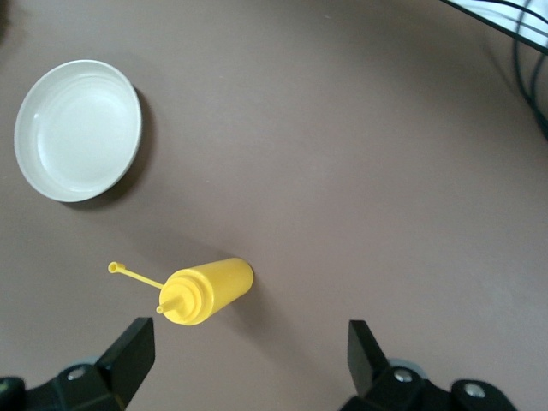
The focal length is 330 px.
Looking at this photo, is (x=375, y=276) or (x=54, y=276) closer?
(x=375, y=276)

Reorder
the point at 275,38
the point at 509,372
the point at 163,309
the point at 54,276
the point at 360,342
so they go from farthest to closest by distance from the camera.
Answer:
the point at 54,276 → the point at 275,38 → the point at 509,372 → the point at 163,309 → the point at 360,342

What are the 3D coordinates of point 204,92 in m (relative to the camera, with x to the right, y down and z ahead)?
(-0.097, -0.154, 0.445)

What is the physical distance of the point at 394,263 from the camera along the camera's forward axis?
38.0 cm

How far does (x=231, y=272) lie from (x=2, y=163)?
16.73 inches

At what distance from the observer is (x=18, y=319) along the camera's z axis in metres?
0.470

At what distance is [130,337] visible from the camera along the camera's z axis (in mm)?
128

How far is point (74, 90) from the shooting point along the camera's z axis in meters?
0.474

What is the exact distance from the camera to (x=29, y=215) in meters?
0.482

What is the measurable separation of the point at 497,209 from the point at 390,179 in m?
0.119

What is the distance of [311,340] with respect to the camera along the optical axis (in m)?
0.389

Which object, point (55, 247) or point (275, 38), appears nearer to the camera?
point (275, 38)

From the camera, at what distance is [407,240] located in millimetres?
380

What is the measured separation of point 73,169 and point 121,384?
0.436 metres

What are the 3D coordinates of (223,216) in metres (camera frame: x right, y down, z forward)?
(-0.067, 0.012, 0.424)

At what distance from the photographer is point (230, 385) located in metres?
0.403

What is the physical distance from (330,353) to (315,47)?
37.6 centimetres

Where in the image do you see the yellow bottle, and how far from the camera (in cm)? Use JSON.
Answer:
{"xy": [211, 288], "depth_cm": 28.0}
